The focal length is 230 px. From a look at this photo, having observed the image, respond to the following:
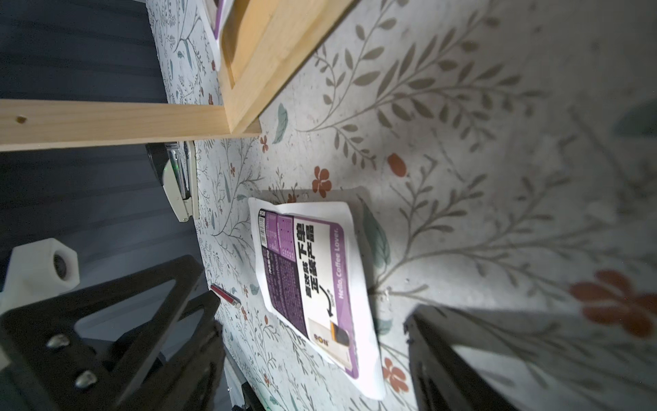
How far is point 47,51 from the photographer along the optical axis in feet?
1.361

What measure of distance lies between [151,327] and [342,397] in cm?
12.3

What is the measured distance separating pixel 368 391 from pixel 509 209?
11.0cm

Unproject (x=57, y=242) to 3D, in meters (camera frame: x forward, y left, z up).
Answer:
(0.174, 0.199, -0.029)

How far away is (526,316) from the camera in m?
0.066

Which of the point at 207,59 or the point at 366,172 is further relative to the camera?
the point at 207,59

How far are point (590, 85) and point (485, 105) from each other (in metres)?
0.019

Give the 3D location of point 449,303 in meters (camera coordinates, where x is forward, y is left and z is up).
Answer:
(0.083, -0.047, -0.034)

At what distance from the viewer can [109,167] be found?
0.450 metres

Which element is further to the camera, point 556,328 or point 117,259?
point 117,259

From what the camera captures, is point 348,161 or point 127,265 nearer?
point 348,161

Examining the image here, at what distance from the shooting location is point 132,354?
0.112 m

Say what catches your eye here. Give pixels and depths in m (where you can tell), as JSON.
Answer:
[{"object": "red pen", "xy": [225, 296]}, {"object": "bag", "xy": [312, 280], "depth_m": 0.137}]

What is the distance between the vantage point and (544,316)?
0.206ft

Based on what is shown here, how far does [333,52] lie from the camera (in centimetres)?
10.6

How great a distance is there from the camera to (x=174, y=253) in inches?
19.94

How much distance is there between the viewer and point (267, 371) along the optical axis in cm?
27.1

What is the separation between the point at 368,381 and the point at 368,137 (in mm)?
113
